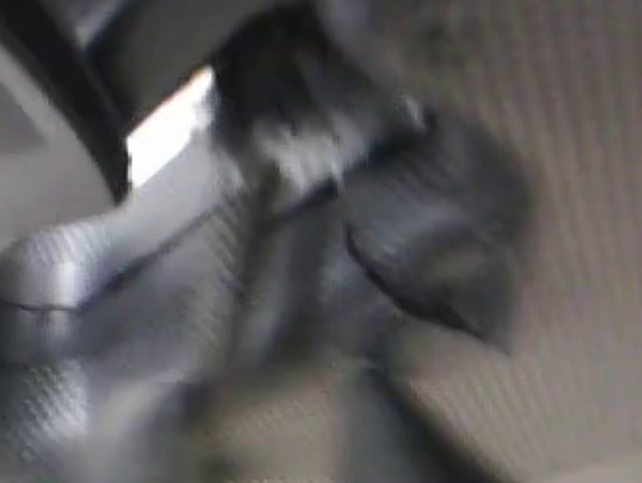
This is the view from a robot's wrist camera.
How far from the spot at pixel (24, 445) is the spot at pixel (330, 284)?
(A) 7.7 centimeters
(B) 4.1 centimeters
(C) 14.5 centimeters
A
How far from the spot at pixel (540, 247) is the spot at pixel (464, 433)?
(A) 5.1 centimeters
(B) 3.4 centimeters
A
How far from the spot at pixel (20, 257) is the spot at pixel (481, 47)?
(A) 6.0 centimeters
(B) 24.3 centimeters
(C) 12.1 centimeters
C
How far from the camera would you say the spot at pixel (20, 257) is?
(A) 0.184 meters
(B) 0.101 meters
A
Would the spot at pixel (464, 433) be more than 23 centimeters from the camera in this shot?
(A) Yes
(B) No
B
